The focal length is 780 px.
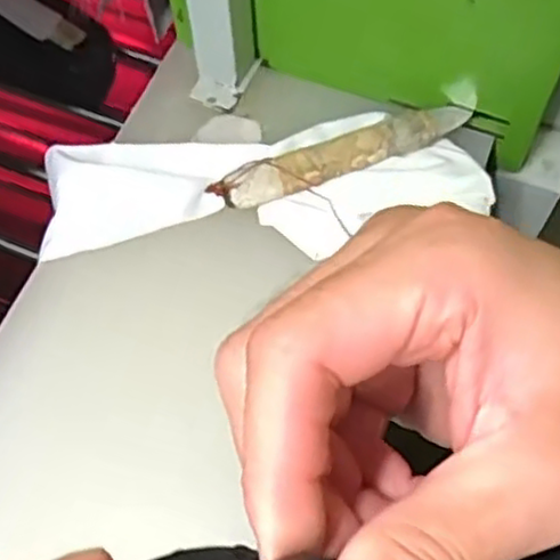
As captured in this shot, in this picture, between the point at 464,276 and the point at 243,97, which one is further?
the point at 243,97

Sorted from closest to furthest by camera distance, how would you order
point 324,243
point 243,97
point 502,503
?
1. point 502,503
2. point 324,243
3. point 243,97

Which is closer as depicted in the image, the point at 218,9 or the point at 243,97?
the point at 218,9

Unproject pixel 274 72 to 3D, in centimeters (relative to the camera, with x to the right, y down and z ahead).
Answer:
(-0.4, -14.4, 56.0)

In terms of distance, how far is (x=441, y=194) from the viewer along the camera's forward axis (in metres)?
0.48

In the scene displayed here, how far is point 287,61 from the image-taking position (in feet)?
1.82

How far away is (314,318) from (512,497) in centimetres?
5.7

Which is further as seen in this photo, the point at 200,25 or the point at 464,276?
the point at 200,25

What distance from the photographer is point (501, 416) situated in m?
0.17

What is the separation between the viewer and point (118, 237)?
498 millimetres

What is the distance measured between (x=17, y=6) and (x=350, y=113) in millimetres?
262

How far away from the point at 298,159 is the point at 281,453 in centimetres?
35.4

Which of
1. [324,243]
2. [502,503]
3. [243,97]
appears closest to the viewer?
[502,503]

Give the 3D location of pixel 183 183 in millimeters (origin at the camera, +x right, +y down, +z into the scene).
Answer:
(-62, -62, 507)

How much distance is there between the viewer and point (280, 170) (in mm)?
493

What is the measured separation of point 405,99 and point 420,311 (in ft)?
1.32

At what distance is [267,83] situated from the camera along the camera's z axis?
0.56 metres

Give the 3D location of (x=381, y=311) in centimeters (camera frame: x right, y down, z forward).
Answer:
(2.2, 0.7, 16.7)

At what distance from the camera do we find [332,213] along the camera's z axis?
1.611ft

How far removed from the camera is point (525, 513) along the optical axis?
0.16m

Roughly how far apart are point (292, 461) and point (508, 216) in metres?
0.44

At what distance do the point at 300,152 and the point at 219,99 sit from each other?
0.264 feet

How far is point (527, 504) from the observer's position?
0.539 feet
